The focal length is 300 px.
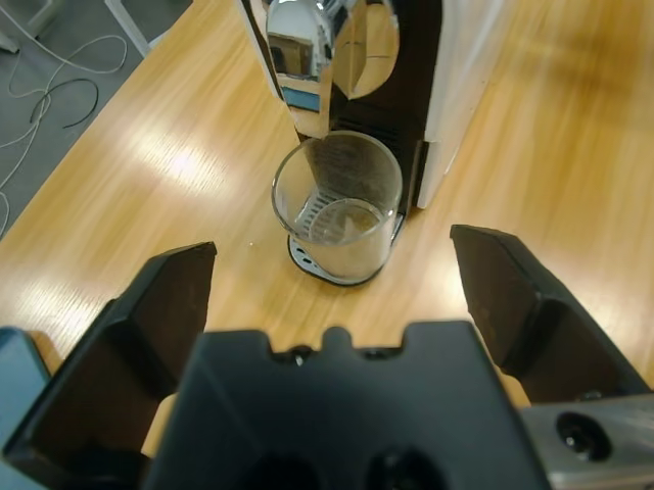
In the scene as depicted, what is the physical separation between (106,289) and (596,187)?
0.453m

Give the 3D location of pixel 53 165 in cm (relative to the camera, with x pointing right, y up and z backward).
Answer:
(-133.7, 47.2, -141.8)

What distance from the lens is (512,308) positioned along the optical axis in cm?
8.3

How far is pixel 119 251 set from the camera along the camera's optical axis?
304 millimetres

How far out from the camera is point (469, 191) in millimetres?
271

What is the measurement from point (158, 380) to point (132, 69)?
2.066 m

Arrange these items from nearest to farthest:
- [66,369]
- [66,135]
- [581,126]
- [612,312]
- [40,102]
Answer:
[66,369], [612,312], [581,126], [66,135], [40,102]

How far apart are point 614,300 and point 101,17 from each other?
8.877 feet

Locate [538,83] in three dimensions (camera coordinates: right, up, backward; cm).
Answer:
(20.2, 18.0, -29.6)

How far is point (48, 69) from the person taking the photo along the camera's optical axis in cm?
168.1

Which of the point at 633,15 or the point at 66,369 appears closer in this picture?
the point at 66,369

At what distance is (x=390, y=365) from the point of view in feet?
0.167

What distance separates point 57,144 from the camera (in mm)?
1460

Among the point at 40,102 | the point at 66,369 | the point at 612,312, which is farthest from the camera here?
the point at 40,102

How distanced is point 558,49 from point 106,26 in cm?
242.7

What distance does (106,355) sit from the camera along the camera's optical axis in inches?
2.70

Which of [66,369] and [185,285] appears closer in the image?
[66,369]

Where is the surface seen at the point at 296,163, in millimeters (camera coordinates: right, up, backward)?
(-23, 62, -185)

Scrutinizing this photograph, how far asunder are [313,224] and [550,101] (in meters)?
0.259

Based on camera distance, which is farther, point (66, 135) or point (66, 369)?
point (66, 135)

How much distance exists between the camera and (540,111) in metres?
0.286

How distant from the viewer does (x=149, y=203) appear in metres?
0.318

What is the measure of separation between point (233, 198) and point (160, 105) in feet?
0.572
